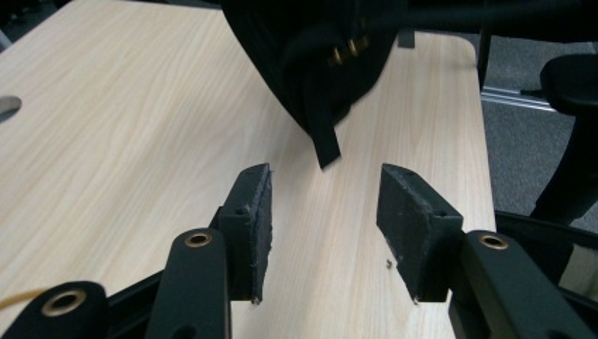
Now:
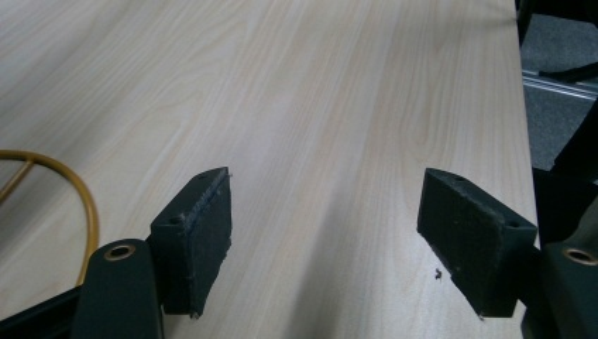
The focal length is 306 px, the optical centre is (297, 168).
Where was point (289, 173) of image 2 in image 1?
[293, 291]
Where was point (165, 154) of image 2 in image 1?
hidden
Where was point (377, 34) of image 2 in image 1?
[360, 134]
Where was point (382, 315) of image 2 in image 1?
out of view
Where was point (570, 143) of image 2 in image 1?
[547, 188]
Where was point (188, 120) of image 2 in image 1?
hidden
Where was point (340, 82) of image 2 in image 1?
[331, 190]
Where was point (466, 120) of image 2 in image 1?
hidden
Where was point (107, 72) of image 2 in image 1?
[126, 195]
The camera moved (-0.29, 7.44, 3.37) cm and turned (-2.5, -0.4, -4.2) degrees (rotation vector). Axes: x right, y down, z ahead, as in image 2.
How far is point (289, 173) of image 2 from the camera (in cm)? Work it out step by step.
In image 1: (293, 291)
Lens distortion: small
Corrected for the turn = (293, 291) rotated by (2.5, 0.4, 4.2) degrees = (287, 275)
Parallax in y = 275 − 173 = 102 px
Pixels from centre = 275 − 168 = 107 px
Depth = (focal length × move down − pixels from centre × move ahead) ÷ parallax = (306 × 7.44 − 107 × 3.37) ÷ 102 = (2276.64 − 360.59) ÷ 102 = 1916.05 ÷ 102 = 18.8 cm
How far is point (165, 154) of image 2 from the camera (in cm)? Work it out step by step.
In image 1: hidden, so can't triangulate
Estimated depth ≈ 19.3 cm
